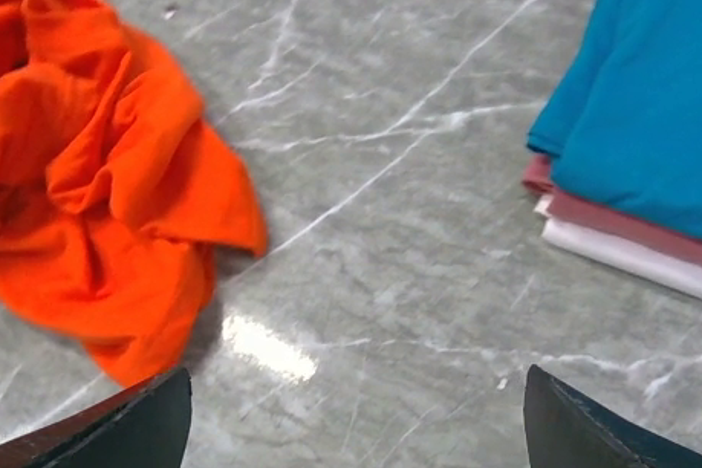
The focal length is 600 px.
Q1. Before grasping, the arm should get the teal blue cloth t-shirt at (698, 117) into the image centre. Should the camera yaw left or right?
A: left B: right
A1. B: right

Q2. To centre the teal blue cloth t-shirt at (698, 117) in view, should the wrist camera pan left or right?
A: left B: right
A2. B: right

